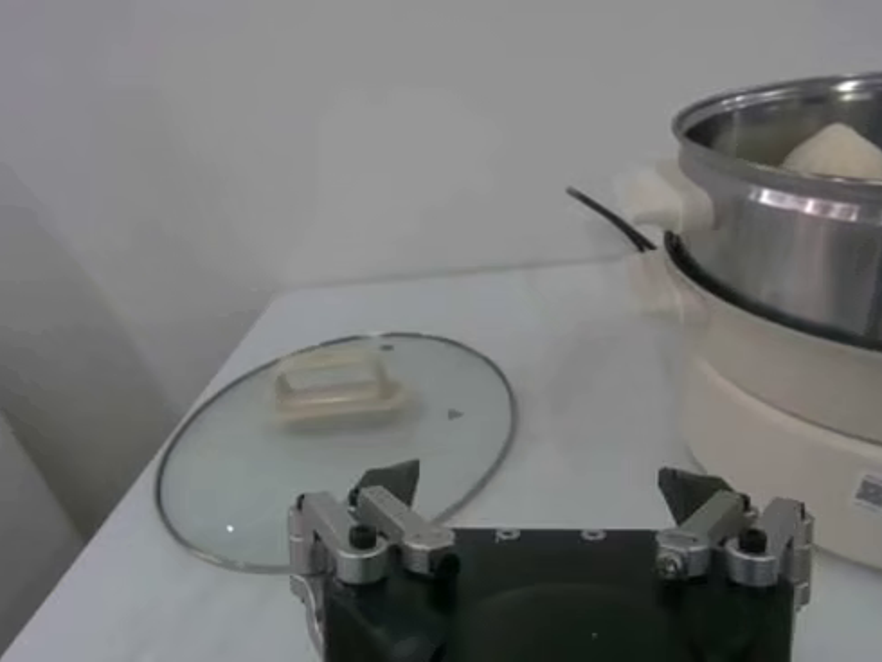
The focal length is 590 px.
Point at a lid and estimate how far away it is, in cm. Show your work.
Pixel: (364, 403)
Opposite edges: (158, 509), (508, 387)
Size in pixels = √((508 − 158)² + (509 − 387)²) = 371 px
Real size ≈ 28.3 cm
Distance = focal length × real size / size in pixels = 590 × 28.3 / 371 = 45.0 cm
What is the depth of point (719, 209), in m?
0.29
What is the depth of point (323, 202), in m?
0.67
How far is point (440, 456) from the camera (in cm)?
45.1
